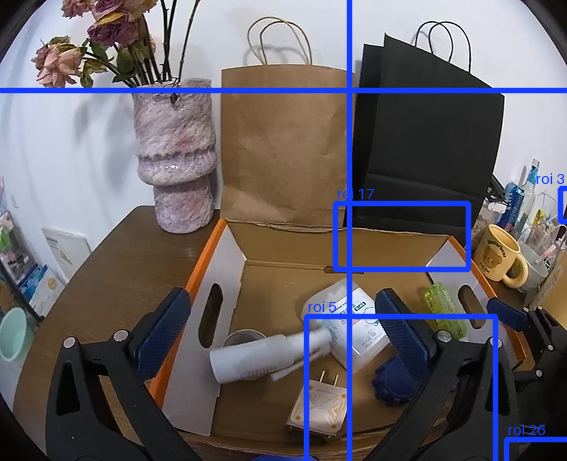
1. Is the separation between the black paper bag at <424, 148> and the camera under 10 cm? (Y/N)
N
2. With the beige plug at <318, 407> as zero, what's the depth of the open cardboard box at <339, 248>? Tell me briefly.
Around 15.4 cm deeper.
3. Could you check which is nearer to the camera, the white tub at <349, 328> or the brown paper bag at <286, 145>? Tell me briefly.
Closer: the white tub
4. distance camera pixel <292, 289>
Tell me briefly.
I'd say 25.4 cm.
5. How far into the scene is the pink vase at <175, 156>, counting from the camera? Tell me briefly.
25.6 cm or so.
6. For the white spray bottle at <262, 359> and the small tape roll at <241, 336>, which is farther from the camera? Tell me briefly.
The farther one is the small tape roll.
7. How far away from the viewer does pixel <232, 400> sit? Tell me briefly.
Somewhere near 13.7 cm.
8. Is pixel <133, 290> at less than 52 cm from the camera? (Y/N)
Y
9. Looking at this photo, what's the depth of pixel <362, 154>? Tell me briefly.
About 27.1 cm from the camera.
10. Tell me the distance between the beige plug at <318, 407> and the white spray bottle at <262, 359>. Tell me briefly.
They're about 5.7 cm apart.
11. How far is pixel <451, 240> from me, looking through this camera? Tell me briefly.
It's about 24.5 cm away.
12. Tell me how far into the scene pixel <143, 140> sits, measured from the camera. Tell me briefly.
I'd say 23.5 cm.
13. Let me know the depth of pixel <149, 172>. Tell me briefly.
Depth: 25.7 cm.
